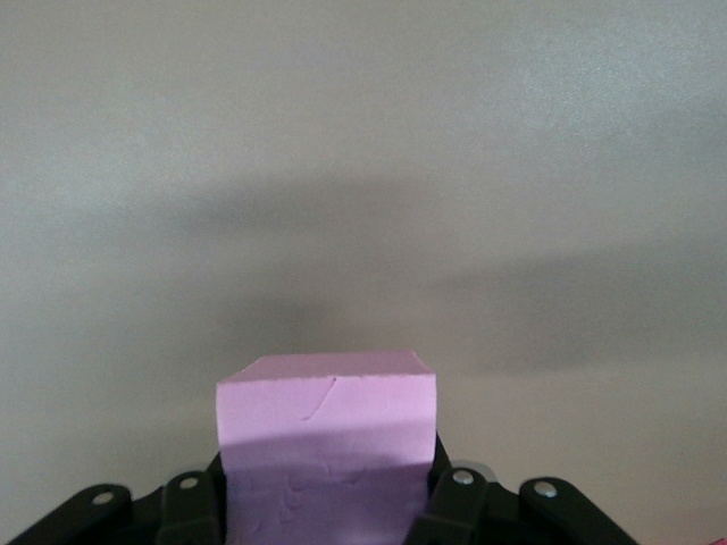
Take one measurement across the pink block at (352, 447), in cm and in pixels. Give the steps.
Real span ≈ 5.7 cm
Opposite edges: (220, 447), (433, 447)
Span in pixels = 433 - 220 = 213 px
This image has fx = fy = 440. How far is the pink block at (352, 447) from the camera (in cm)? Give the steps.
Depth = focal length × real span / span in pixels = 440 × 5.7 / 213 = 11.8 cm
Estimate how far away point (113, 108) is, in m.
0.276
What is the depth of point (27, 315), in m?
0.328
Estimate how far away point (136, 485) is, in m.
0.361
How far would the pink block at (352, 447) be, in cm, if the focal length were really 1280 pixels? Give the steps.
Depth = focal length × real span / span in pixels = 1280 × 5.7 / 213 = 34.3 cm
